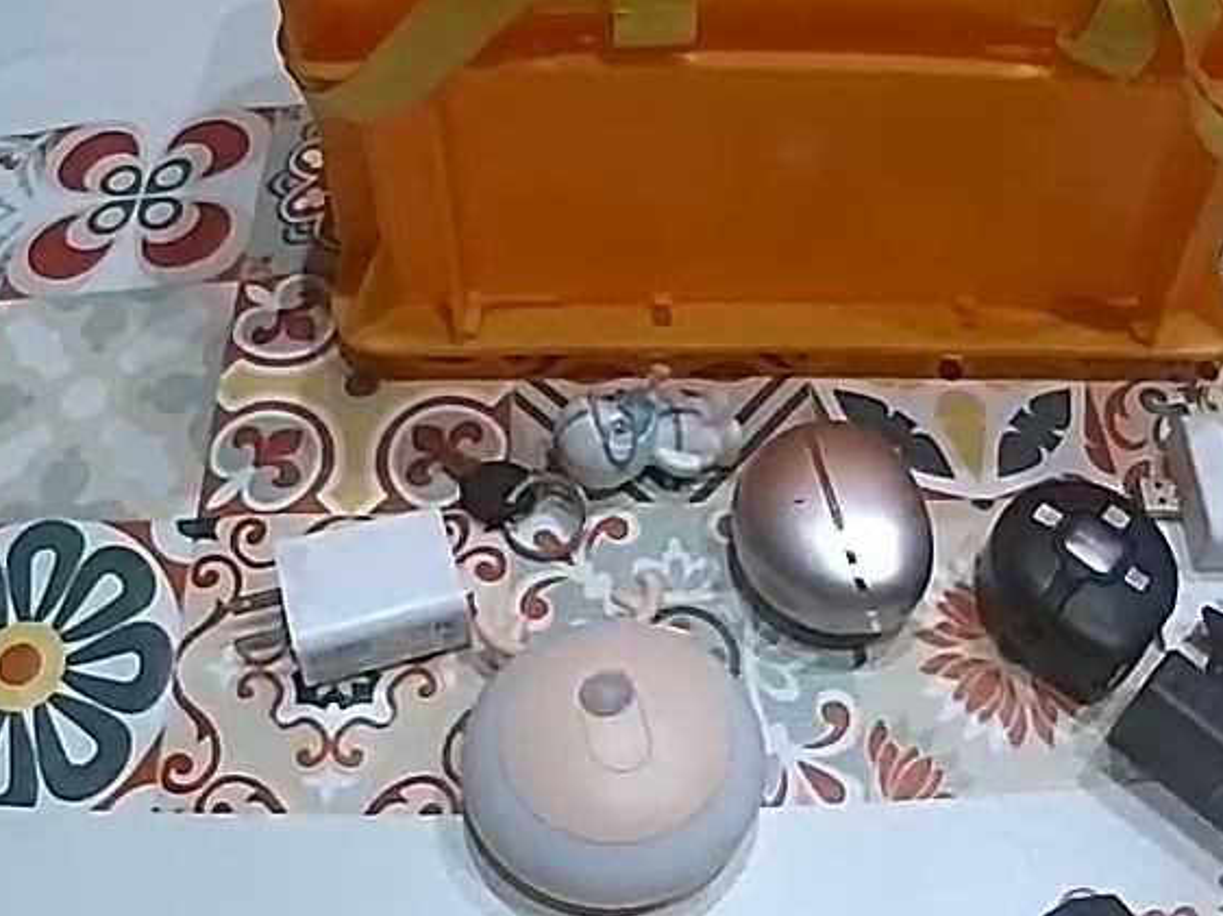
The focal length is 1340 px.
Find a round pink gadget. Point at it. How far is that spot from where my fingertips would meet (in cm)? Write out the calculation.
Where the fingertips would meet: at (480, 884), depth ~ 13.1 cm
Round pink gadget: at (610, 771), depth ~ 30.0 cm
Forward = object depth - fingertip depth = 30.0 - 13.1 = 16.9 cm
Right of the fingertips ~ 2.9 cm
Down from the fingertips ~ 1.9 cm
Straight-line distance = sqrt(forward**2 + right**2 + down**2) = sqrt(16.9**2 + 2.9**2 + 1.9**2) = 17.3 cm
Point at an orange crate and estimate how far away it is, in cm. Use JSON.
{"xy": [784, 146], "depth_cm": 34.0}
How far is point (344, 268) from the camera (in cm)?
42.1
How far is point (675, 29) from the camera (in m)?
0.296
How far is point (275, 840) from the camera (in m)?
0.331
